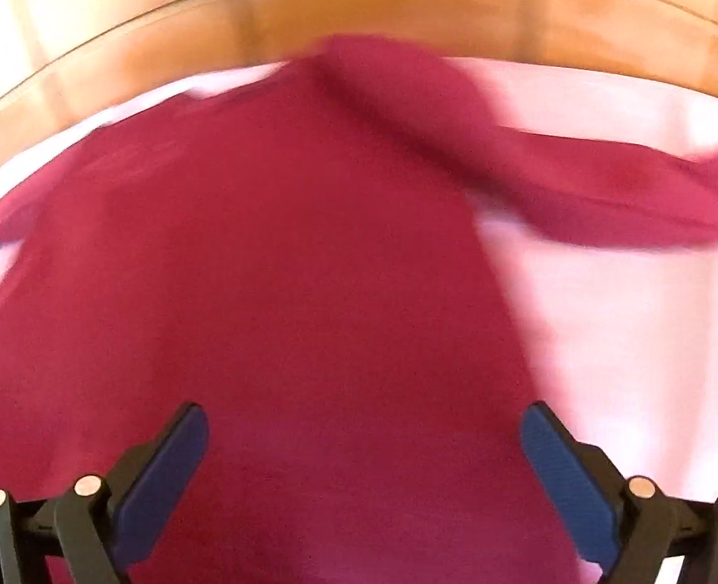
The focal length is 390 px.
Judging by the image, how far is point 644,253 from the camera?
0.176m

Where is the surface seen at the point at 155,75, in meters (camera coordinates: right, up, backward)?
(-0.324, 0.346, -0.479)

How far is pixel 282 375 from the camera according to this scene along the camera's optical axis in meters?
0.146

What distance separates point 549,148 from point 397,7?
350 mm

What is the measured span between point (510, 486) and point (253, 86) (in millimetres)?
359

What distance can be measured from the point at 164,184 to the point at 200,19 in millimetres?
373

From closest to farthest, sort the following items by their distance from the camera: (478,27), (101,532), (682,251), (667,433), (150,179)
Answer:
1. (101,532)
2. (667,433)
3. (682,251)
4. (150,179)
5. (478,27)

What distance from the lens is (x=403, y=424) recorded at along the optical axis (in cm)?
12.8

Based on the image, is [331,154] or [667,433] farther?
[331,154]

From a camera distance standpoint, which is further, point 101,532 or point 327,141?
point 327,141

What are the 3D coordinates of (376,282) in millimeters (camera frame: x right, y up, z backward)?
(8, 4, -170)

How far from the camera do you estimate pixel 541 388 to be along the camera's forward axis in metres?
0.137

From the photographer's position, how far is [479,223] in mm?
201

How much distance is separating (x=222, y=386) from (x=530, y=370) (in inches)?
4.90

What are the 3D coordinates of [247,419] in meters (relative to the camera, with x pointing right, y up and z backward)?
(-0.042, -0.048, -0.135)

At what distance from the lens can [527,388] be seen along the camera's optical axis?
13.1cm

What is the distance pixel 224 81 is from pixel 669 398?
0.560m

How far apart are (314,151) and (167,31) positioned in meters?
0.440

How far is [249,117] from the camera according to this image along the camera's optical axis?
0.880ft

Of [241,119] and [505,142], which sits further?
[241,119]

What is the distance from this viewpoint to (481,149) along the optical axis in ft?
0.653

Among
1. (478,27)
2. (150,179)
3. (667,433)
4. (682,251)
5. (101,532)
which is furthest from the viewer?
(478,27)

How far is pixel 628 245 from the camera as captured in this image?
179 mm
